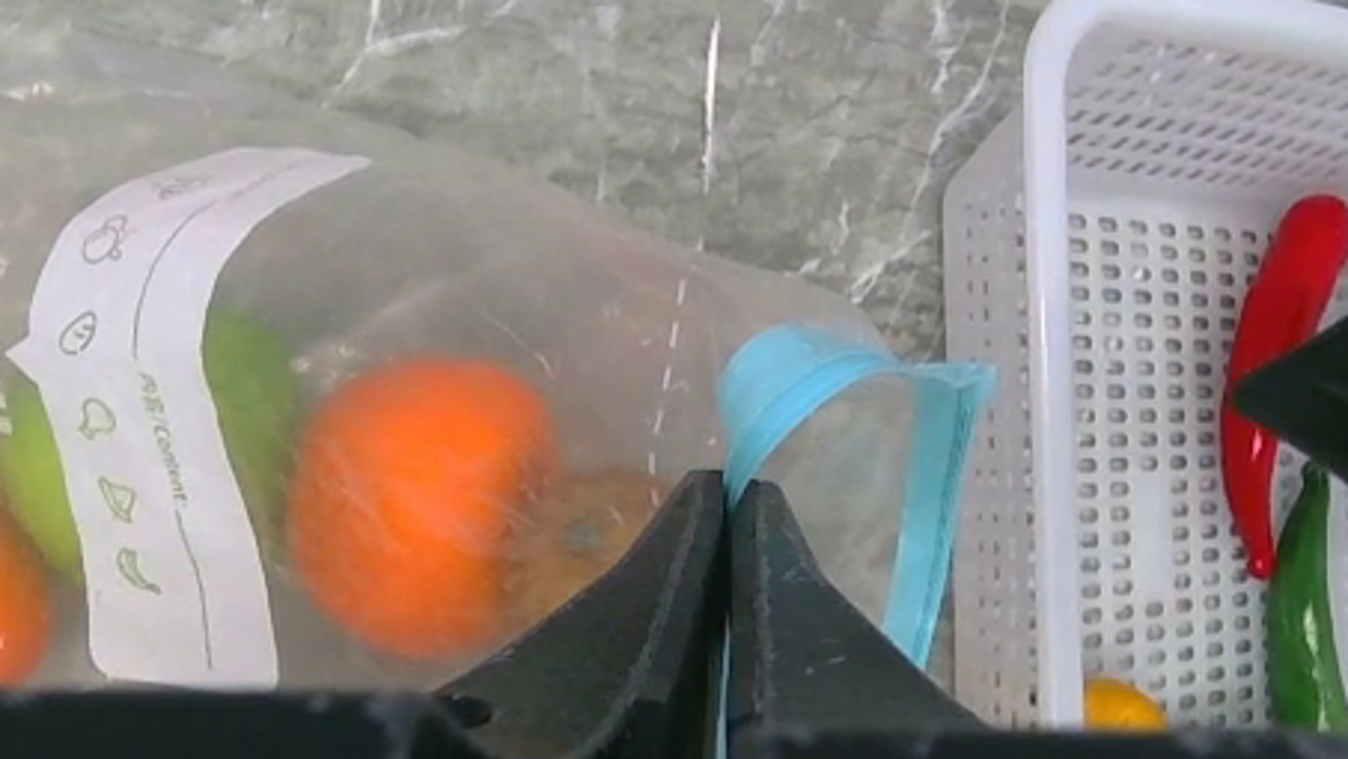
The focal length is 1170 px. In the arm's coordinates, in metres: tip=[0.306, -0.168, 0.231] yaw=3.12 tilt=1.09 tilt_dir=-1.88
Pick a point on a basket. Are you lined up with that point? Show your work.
Basket: at (1185, 111)
Going straight down, the gripper lands at: (471, 507)
Gap right in the image ≈ 0.243 m
Gap up in the image ≈ 0.142 m
Image right, in the arm's axes = (cos(yaw), sin(yaw)) = (cos(3.12), sin(3.12)) = (-1.000, 0.022)
Image up, in the arm's axes = (-sin(yaw), cos(yaw)) = (-0.022, -1.000)
Move = gap right × image right + gap up × image up = 0.243 × (-1.000, 0.022) + 0.142 × (-0.022, -1.000) = (-0.246, -0.137) m
Goal = tip + move = (0.306, -0.168) + (-0.246, -0.137) = (0.060, -0.305) m
Distance to move = √((-0.246)² + (-0.137)²) = 0.282 m
Lined up (within 0.02 m)? 0.282 ≥ 0.02, so no
